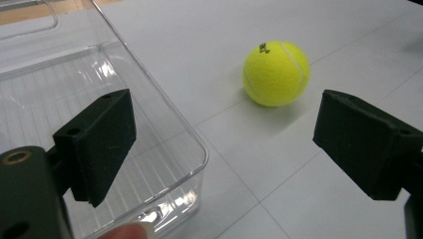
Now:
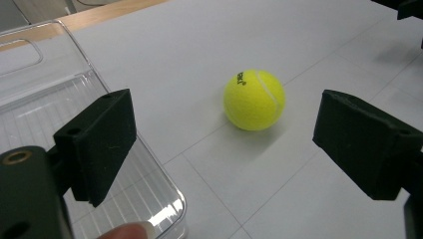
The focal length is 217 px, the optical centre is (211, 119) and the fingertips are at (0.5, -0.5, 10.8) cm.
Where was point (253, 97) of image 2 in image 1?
[277, 65]
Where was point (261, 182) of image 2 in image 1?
[282, 159]
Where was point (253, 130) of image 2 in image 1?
[274, 106]
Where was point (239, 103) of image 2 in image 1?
[262, 71]
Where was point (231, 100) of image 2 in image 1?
[253, 69]
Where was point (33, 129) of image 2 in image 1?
[43, 99]
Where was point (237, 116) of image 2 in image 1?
[258, 87]
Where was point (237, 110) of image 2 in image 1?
[259, 79]
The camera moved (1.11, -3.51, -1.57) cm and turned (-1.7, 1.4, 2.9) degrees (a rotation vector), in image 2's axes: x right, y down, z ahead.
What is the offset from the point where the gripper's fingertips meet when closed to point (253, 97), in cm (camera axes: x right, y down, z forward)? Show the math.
Match in image 1: (277, 65)
Lens distortion: small
With the camera's turn undone = (277, 65) rotated by (1.7, -1.4, -2.9) degrees = (269, 55)
Parallax in y = 55 - 97 = -42 px
Pixels from centre = 55 - 119 = -64 px
Depth = (focal length × move down - pixels from centre × move ahead) / parallax = (217 × (-3.51) - (-64) × (-1.57)) / (-42) = (-761.67 - 100.48) / (-42) = -862.15 / (-42) = 20.5 cm
Right of the camera = (x - centre x) × depth / focal length = (253 - 211) × 20.5 / 217 = 4.0 cm
Down from the camera = (y - centre y) × depth / focal length = (97 - 119) × 20.5 / 217 = -2.1 cm
From the fingertips = (right, down, depth) - fingertips = (4.0, -2.1, 20.5) - (0.5, -0.5, 10.8) = (3.5, -1.6, 9.7) cm
Would the fingertips close on that exact spot? no
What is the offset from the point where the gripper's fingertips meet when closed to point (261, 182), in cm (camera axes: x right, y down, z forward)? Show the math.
Match in image 1: (282, 159)
Lens distortion: small
With the camera's turn undone = (282, 159) rotated by (1.7, -1.4, -2.9) degrees = (278, 149)
Parallax in y = 149 - 182 = -33 px
Pixels from centre = 149 - 119 = 30 px
Depth = (focal length × move down - pixels from centre × move ahead) / parallax = (217 × (-3.51) - 30 × (-1.57)) / (-33) = (-761.67 - (-47.1)) / (-33) = -714.57 / (-33) = 21.7 cm
Right of the camera = (x - centre x) × depth / focal length = (261 - 211) × 21.7 / 217 = 5.0 cm
Down from the camera = (y - centre y) × depth / focal length = (182 - 119) × 21.7 / 217 = 6.3 cm
From the fingertips = (right, down, depth) - fingertips = (5.0, 6.3, 21.7) - (0.5, -0.5, 10.8) = (4.5, 6.8, 10.9) cm
Would the fingertips close on that exact spot? no
